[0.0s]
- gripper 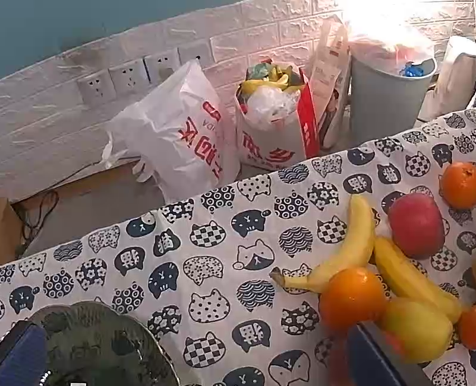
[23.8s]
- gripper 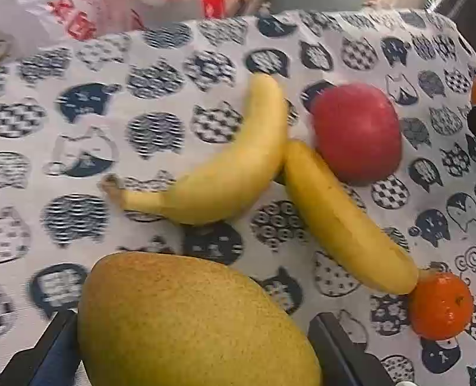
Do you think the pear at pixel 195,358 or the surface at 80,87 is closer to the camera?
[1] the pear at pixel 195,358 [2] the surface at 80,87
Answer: [1] the pear at pixel 195,358
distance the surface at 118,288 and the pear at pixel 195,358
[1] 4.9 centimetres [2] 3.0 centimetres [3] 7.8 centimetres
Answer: [2] 3.0 centimetres
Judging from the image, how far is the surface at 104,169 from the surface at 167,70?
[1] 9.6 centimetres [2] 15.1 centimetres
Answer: [1] 9.6 centimetres
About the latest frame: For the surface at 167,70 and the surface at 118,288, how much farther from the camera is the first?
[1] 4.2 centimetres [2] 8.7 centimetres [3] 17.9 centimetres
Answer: [3] 17.9 centimetres
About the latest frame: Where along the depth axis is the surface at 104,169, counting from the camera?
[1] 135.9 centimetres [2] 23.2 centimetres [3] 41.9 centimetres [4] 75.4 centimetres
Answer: [2] 23.2 centimetres
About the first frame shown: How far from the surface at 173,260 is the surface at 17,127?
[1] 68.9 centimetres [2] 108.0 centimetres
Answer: [1] 68.9 centimetres
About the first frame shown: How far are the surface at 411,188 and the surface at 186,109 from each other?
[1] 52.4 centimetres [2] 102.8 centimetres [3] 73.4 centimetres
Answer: [1] 52.4 centimetres
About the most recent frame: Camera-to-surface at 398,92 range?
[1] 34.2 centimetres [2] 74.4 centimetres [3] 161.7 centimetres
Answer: [1] 34.2 centimetres
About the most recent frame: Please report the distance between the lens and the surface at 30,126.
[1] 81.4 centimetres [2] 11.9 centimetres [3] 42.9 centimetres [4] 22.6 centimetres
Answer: [4] 22.6 centimetres
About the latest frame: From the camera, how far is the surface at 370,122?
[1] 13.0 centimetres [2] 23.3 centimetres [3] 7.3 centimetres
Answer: [2] 23.3 centimetres
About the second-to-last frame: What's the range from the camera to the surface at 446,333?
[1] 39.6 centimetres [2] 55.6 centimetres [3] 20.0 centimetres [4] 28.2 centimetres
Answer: [4] 28.2 centimetres
